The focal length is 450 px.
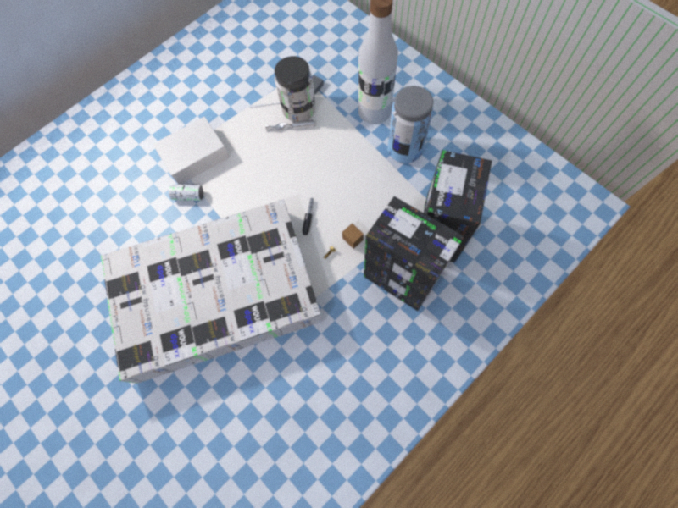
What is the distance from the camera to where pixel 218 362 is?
665 mm

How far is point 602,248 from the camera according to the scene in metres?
1.40

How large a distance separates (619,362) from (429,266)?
1.07m

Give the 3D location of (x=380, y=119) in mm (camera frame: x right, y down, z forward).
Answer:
(73, -237, 787)

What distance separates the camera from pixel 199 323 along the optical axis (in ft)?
2.07

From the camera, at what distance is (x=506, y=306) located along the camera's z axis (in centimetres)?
67.8

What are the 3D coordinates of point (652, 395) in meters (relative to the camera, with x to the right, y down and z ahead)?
(0.878, 0.397, 1.246)

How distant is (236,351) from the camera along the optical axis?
2.196ft

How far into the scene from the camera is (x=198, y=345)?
62.2 centimetres

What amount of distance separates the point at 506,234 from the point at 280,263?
36.4cm

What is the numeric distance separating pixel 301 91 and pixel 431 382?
49.9 cm

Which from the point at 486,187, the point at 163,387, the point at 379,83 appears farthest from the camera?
the point at 379,83

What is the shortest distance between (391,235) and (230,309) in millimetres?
261

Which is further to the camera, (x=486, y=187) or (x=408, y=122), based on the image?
(x=408, y=122)

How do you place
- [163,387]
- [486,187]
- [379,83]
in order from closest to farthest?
[486,187], [163,387], [379,83]

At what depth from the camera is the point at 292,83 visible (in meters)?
0.71

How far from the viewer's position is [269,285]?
647mm

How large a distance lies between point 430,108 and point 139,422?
2.027 feet

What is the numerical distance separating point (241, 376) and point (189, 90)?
539 millimetres

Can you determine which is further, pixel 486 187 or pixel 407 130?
pixel 407 130

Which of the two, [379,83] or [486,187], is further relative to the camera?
[379,83]

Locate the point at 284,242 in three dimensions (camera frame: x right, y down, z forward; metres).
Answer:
(-0.082, -0.017, 0.669)

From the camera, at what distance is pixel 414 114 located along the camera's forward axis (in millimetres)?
647
